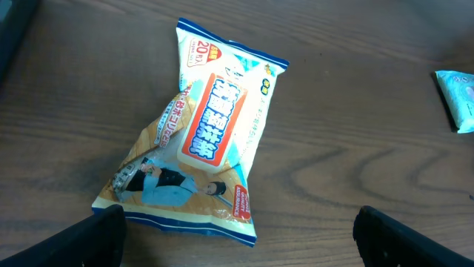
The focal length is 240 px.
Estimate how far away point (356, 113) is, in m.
0.349
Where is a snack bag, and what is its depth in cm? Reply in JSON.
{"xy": [176, 185], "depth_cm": 20.4}
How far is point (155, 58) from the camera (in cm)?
29.0
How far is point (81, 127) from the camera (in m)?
0.232
